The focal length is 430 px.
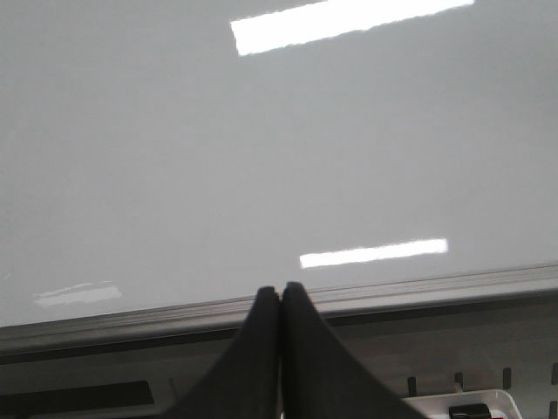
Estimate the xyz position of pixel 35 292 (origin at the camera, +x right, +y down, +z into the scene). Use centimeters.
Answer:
(-19.8, 7.4, 34.6)

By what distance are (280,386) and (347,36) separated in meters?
0.306

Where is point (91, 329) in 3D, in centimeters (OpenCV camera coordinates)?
(-14.6, 9.9, 33.1)

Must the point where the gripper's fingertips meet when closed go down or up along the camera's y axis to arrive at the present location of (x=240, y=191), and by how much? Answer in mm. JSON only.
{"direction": "up", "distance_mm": 39}

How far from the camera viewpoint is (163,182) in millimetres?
344

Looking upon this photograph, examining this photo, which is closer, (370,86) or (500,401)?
(370,86)

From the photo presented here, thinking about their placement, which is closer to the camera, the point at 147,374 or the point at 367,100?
the point at 367,100

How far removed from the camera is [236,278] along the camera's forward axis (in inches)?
12.82

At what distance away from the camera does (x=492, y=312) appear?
315 millimetres

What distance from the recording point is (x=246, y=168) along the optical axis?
0.337m

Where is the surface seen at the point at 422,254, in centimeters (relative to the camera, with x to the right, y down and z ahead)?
(10.1, 3.9, 31.1)

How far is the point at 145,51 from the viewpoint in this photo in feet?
1.192

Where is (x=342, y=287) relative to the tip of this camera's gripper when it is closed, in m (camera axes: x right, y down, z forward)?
(0.043, 0.032, 0.198)

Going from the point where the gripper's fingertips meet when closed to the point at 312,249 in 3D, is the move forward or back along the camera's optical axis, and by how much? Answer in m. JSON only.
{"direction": "forward", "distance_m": 0.204}

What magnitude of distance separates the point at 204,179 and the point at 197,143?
3.0 cm

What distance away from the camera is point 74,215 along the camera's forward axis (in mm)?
351

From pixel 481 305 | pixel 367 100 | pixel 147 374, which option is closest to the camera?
pixel 481 305

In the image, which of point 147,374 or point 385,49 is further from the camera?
point 147,374

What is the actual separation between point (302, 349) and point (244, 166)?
264mm

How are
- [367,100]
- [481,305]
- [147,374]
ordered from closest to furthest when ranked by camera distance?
[481,305] → [367,100] → [147,374]

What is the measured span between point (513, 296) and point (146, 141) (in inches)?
11.74

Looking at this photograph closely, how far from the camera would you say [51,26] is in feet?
1.254

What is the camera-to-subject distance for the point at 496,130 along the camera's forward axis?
1.035 feet

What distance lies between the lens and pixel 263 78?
0.345 metres

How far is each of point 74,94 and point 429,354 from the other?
14.67 inches

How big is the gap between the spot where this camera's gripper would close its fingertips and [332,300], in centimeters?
20.3

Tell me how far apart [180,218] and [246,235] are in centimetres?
5.5
